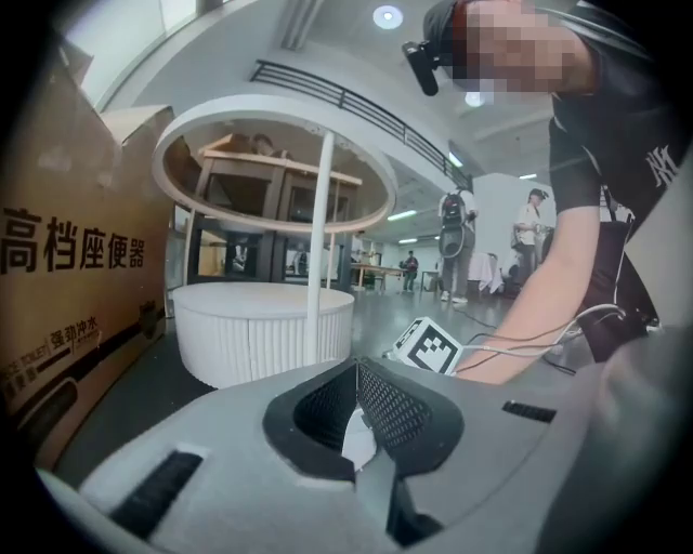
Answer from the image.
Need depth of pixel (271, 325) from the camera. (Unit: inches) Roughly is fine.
8 in
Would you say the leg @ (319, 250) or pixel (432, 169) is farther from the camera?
Pixel (432, 169)
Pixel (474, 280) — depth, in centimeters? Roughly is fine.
181 cm
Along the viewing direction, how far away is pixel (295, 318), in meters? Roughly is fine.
0.23 m
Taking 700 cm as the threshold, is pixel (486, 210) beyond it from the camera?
No
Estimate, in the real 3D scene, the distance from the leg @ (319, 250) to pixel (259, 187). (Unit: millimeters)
815 mm
